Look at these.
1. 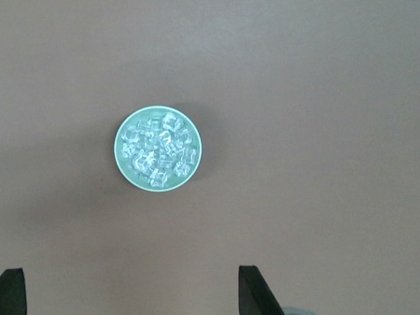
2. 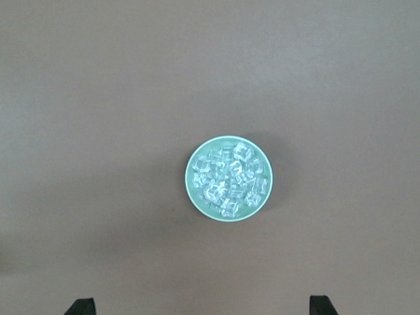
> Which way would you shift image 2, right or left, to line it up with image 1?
left
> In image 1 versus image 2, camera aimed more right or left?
right
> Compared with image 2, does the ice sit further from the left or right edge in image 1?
right
